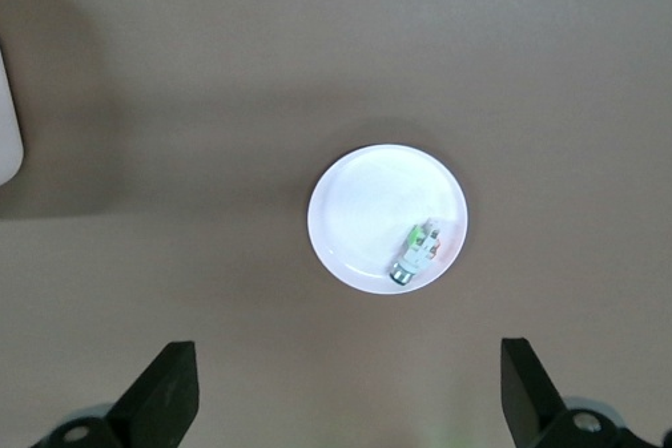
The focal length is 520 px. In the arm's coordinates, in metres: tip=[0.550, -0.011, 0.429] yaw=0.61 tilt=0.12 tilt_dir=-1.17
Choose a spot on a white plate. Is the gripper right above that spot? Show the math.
White plate: at (385, 189)
Spot straight below the gripper: (379, 124)
Offset right in the picture ≈ 0.006 m
Offset up in the picture ≈ -0.076 m
Picture right, in the arm's axes = (cos(yaw), sin(yaw)) = (cos(0.61), sin(0.61)) = (0.820, 0.573)
Picture up, in the arm's axes = (-sin(yaw), cos(yaw)) = (-0.573, 0.820)
Move = offset right × picture right + offset up × picture up = 0.006 × (0.820, 0.573) + (-0.076) × (-0.573, 0.820) = (0.048, -0.059) m
Goal = tip + move = (0.550, -0.011) + (0.048, -0.059) = (0.598, -0.070) m
Distance to move = √(0.048² + (-0.059)²) = 0.076 m
Lined up (within 0.02 m)? 0.076 ≥ 0.02, so no
